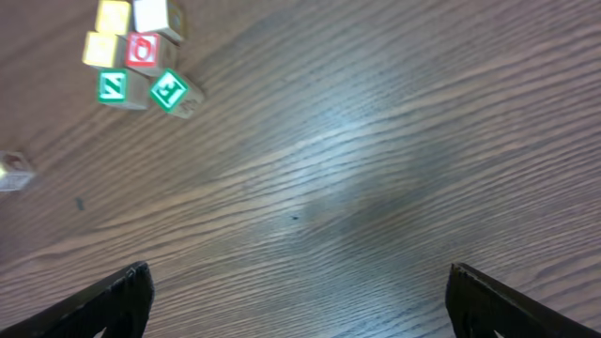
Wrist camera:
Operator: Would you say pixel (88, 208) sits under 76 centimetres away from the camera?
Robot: Yep.
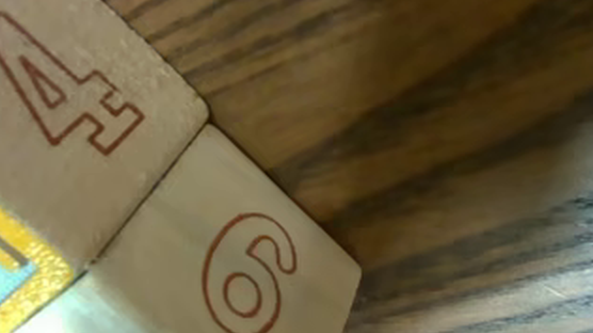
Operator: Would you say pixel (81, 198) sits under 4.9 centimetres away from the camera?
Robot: Nope.
